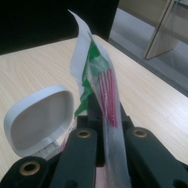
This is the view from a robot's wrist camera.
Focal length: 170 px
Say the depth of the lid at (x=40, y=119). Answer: 6.5 inches or so.
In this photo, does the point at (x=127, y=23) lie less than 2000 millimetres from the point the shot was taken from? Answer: No.
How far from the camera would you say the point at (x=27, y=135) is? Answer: It's roughly 6.5 inches from the lens.
